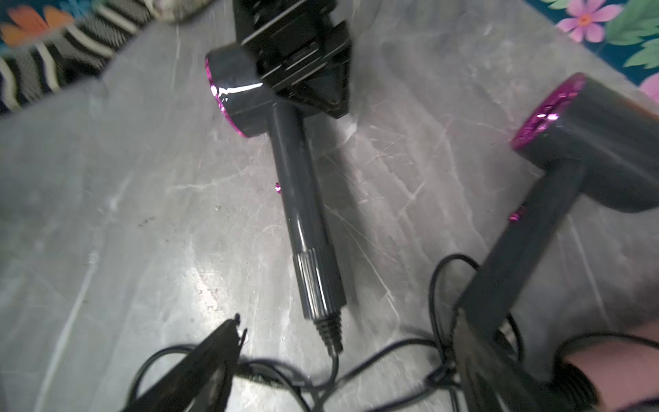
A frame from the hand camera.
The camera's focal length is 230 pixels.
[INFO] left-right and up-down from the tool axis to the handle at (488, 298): 0.118 m right and 0.061 m down
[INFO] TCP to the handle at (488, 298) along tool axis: 0.072 m
